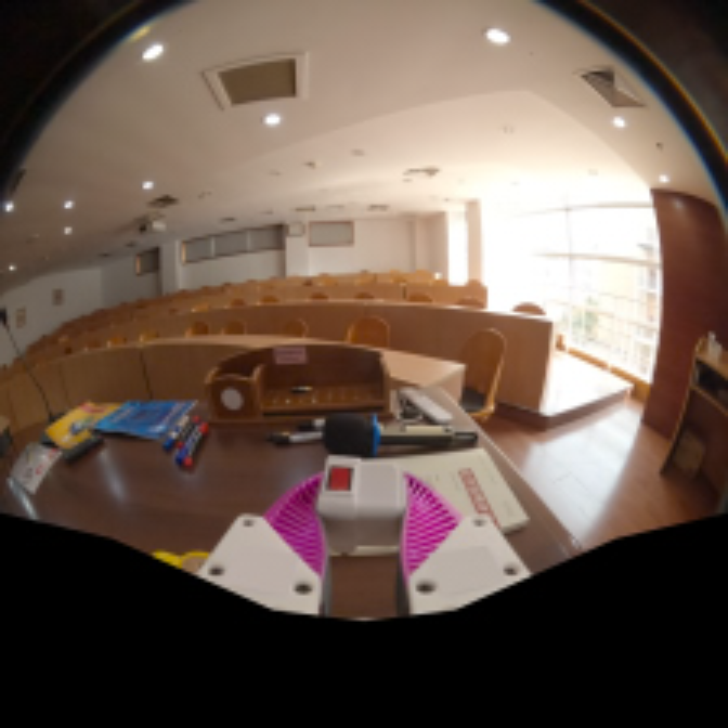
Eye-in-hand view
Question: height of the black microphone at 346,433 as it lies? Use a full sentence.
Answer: The black microphone at 346,433 stands 0.063 metres high.

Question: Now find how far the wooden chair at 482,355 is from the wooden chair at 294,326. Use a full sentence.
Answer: The wooden chair at 294,326 and the wooden chair at 482,355 are 1.745 metres apart.

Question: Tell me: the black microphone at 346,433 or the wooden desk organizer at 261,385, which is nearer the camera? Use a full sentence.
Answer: Comparing the black microphone at 346,433 with the wooden desk organizer at 261,385, the nearer to the camera is the black microphone.

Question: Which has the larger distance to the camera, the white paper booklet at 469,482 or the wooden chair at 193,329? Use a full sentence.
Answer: Of the white paper booklet at 469,482 and the wooden chair at 193,329, the one sitting further away is the wooden chair.

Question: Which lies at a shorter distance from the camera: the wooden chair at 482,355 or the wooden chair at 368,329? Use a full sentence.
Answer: Between the wooden chair at 482,355 and the wooden chair at 368,329, the lens is nearest to the wooden chair at 482,355.

